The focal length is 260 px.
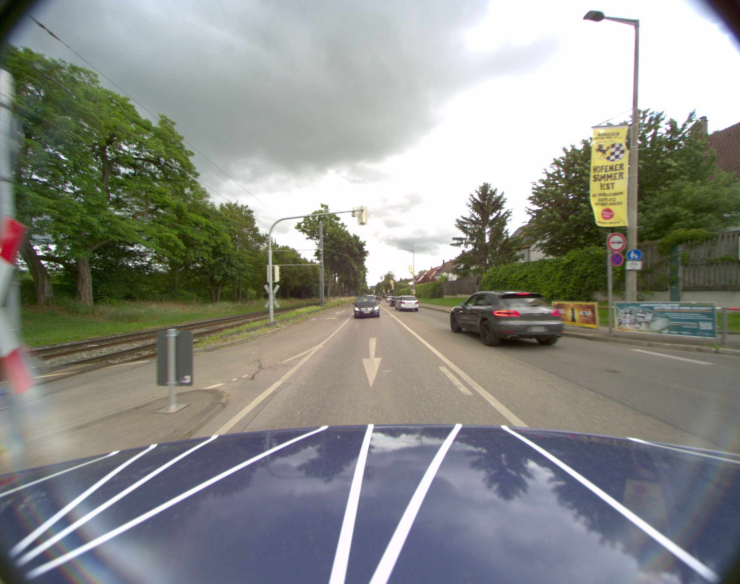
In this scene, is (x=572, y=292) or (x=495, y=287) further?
(x=495, y=287)

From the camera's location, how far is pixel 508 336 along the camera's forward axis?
20.6 feet

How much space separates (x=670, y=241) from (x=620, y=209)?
2488mm

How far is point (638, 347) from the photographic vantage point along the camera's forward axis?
6.96 meters

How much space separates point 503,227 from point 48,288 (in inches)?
1475

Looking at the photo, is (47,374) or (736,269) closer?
(47,374)

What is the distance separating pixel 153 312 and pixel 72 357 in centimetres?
1025

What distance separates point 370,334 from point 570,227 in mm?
16861

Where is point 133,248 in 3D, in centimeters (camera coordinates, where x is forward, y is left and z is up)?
(1959, 1796, 352)

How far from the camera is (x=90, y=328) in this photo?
14.2 m

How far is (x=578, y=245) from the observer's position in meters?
16.6

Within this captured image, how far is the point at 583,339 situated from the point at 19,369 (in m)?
15.0

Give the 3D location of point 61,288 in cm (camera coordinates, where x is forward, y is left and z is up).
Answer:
(1791, 2134, 43)

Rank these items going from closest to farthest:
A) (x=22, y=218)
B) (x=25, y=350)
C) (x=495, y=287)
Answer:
(x=25, y=350) → (x=22, y=218) → (x=495, y=287)

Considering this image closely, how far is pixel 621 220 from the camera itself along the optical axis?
9.63 meters

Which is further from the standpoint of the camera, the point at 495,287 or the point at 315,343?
the point at 495,287

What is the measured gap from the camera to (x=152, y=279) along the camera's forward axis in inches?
874

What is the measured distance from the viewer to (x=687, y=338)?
21.8 feet

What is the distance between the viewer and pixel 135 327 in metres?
15.6

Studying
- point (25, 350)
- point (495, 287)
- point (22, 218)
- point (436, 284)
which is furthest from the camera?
point (436, 284)

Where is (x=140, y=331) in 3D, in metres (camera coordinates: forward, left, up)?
(14.98, 13.33, -2.11)

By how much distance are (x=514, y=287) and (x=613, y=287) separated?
736cm

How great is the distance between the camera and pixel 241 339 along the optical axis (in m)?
10.1
